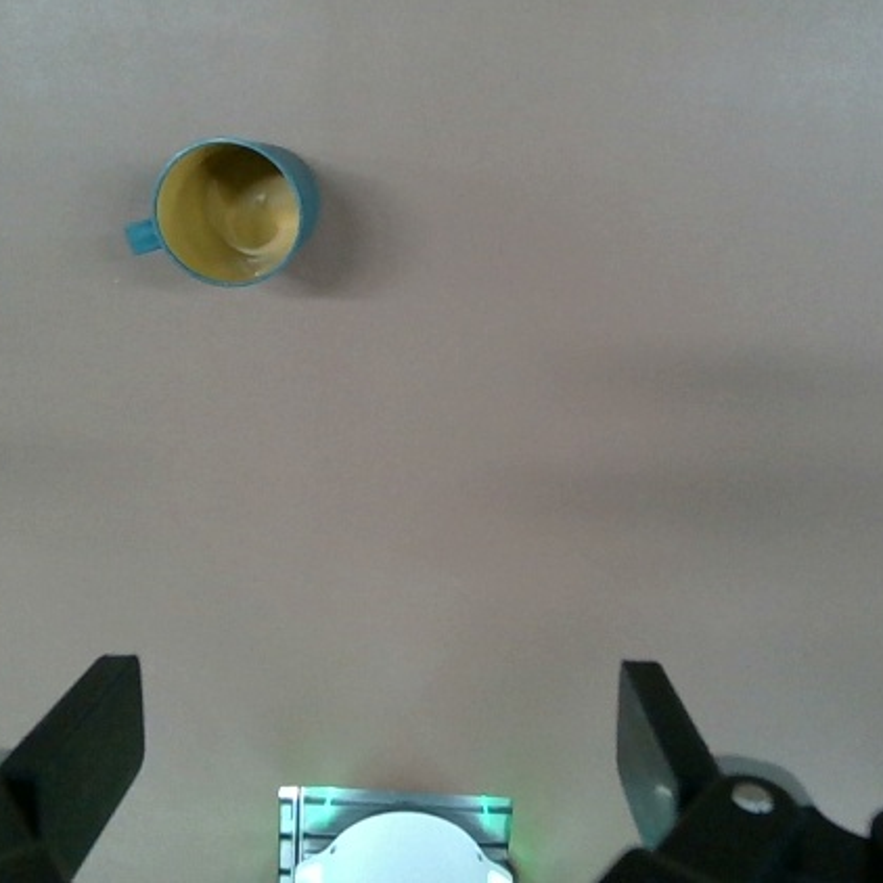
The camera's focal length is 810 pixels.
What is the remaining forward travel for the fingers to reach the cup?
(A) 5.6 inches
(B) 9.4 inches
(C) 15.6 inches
(C) 15.6 inches

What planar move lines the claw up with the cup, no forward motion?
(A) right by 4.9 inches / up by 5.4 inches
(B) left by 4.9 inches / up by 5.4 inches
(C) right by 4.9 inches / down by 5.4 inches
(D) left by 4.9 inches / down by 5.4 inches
(B) left by 4.9 inches / up by 5.4 inches

